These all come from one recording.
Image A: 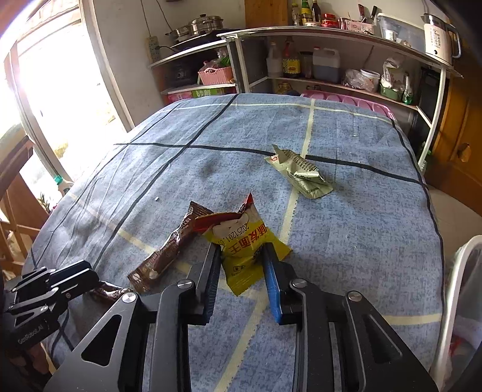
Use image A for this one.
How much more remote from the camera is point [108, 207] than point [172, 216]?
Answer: 30 mm
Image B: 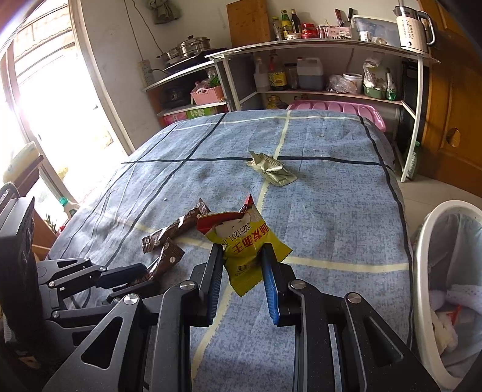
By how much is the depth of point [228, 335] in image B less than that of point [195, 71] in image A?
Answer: 897 mm
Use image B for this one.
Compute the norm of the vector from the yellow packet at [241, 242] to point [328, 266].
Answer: 83 mm
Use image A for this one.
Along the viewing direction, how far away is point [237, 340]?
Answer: 95 mm
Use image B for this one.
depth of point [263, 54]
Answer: 964 mm
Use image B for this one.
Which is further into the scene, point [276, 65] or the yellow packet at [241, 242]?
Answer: point [276, 65]
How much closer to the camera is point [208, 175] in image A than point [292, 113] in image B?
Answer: 176 mm
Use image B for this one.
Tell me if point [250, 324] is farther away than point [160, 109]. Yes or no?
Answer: no
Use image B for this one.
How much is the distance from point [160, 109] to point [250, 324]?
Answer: 1590 mm
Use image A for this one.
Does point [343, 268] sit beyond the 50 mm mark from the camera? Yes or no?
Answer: yes
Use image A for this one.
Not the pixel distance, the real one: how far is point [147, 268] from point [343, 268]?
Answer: 149 mm
